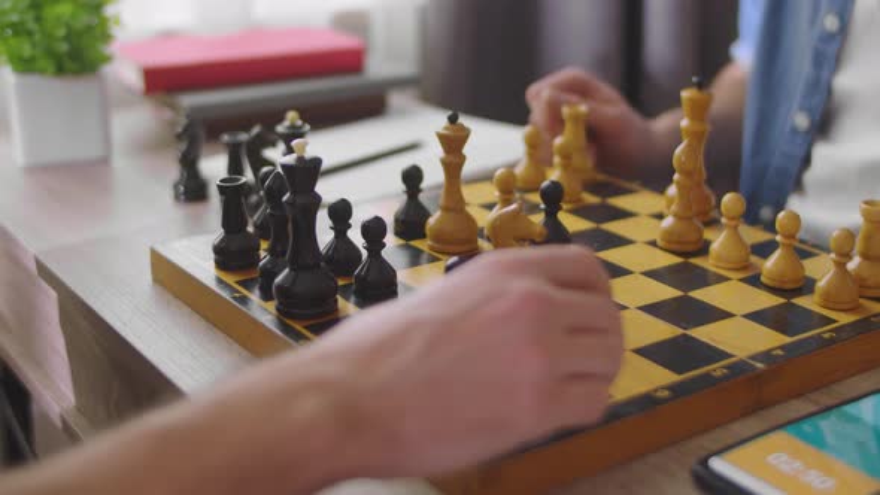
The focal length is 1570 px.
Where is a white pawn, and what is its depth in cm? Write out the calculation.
Location: (838, 276)
Edges: (836, 309), (844, 228)
Apparent span = √((844 − 836)² + (309 − 228)²) = 81 px
True span ≈ 4.6 cm
Distance = focal length × true span / apparent span = 1570 × 4.6 / 81 = 89.2 cm
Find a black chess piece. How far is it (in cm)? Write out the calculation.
Location: (303, 249)
Edges: (300, 140), (308, 318)
Apparent span = √((308 − 300)² + (318 − 140)²) = 178 px
True span ≈ 9.9 cm
Distance = focal length × true span / apparent span = 1570 × 9.9 / 178 = 87.3 cm
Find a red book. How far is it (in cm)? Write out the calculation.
Location: (236, 58)
Edges: (117, 67), (361, 49)
Apparent span = √((361 − 117)² + (67 − 49)²) = 245 px
True span ≈ 21.7 cm
Distance = focal length × true span / apparent span = 1570 × 21.7 / 245 = 139.1 cm
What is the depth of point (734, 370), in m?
0.817
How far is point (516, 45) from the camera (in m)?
1.600
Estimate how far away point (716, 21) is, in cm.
158.7
